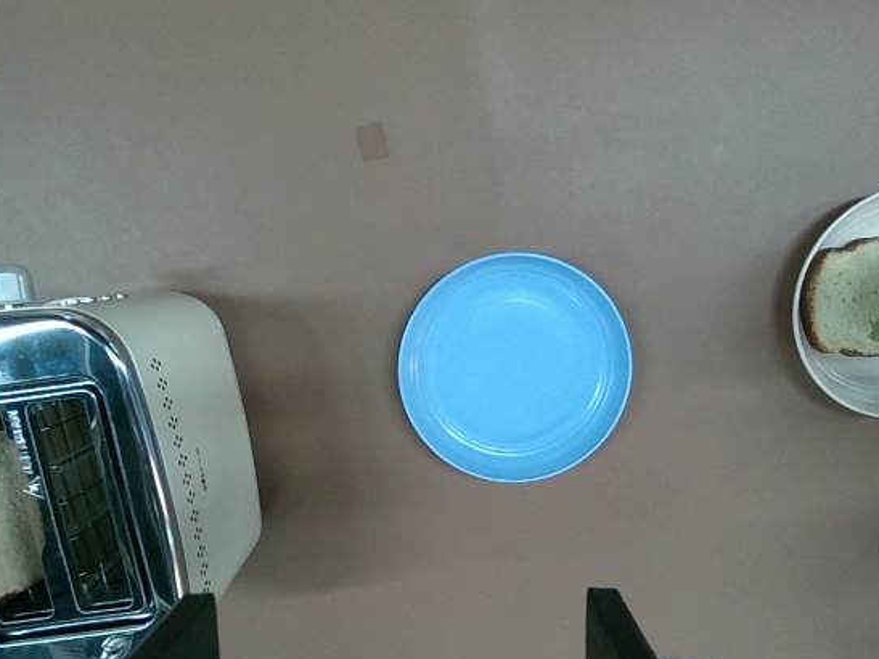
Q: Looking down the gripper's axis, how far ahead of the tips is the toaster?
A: 21.0 centimeters
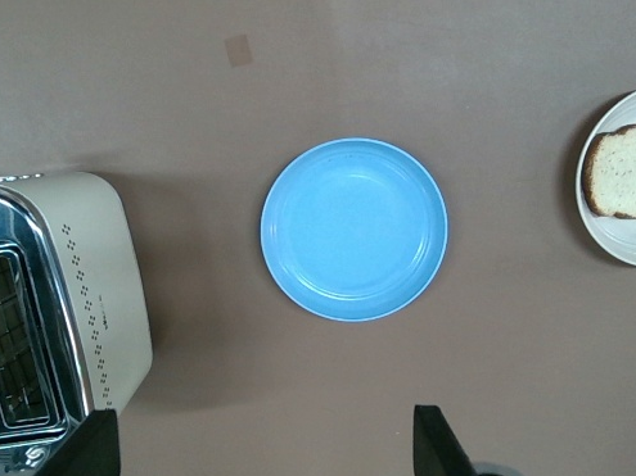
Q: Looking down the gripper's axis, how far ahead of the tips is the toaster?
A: 20.9 centimeters
